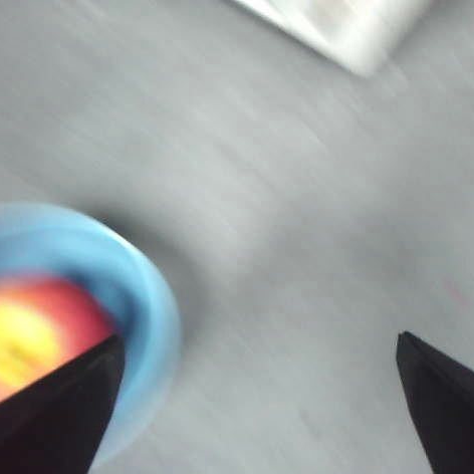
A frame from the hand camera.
Should you shift left or right to be lined up with the apple?
Answer: left
Does the TCP fall short of the apple after 1.6 inches along its heading?
Answer: yes
